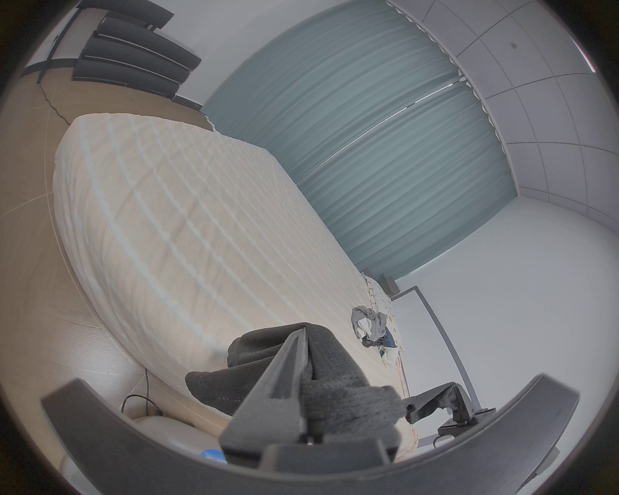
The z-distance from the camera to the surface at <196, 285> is 28 cm.
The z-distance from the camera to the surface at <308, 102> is 142 cm.
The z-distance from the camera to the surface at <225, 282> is 34 cm.
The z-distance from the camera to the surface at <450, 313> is 114 cm.
